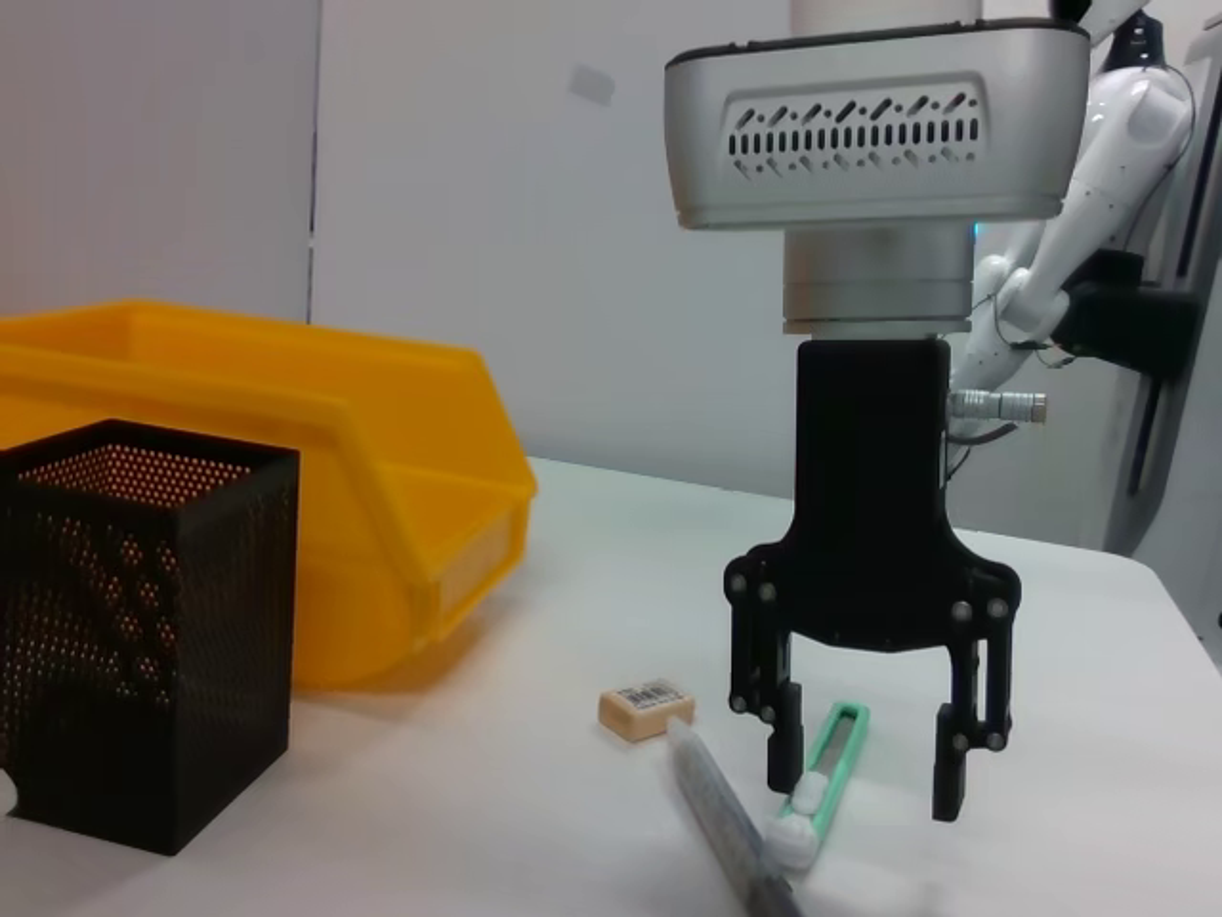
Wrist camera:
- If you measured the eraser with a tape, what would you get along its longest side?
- 3.8cm
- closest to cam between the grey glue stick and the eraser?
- the grey glue stick
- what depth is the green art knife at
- 43.4cm
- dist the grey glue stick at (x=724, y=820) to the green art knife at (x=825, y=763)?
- 7.0cm
